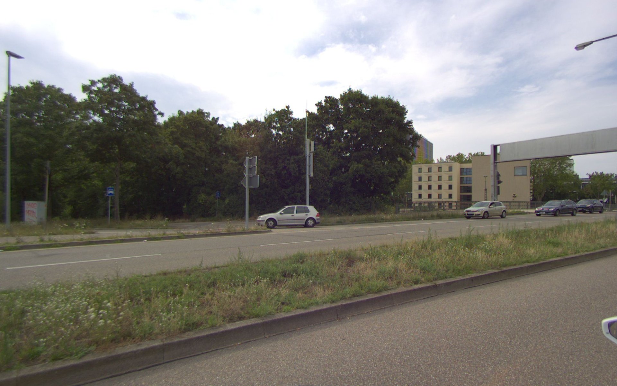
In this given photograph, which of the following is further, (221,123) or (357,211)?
(221,123)

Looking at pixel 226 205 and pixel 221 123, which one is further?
pixel 221 123

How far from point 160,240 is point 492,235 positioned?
10720mm

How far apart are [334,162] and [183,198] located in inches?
648

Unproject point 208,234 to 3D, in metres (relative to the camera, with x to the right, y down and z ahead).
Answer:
(-4.19, 1.52, 12.89)

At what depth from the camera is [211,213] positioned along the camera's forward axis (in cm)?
2972

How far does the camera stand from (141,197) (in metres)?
38.0

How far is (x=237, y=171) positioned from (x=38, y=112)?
19.1 meters

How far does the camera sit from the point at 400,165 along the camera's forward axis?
103ft

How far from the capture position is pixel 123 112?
26.6 metres

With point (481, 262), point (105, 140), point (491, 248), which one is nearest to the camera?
point (481, 262)

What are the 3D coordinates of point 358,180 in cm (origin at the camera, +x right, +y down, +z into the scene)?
(512, -154, 3393)

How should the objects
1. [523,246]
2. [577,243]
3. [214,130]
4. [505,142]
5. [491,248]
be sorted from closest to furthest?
[491,248]
[523,246]
[577,243]
[505,142]
[214,130]

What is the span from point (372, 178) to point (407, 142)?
6815 mm

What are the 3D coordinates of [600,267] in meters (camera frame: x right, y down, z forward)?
(6.39, 1.52, 6.99)

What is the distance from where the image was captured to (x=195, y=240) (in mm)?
10699

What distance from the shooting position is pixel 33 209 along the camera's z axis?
89.9 feet

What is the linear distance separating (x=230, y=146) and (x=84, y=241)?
21000 mm

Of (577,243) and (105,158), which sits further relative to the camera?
(105,158)

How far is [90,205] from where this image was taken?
53388mm

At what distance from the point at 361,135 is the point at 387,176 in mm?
4441

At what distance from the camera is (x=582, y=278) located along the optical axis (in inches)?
235

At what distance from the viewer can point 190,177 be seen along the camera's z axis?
30846mm
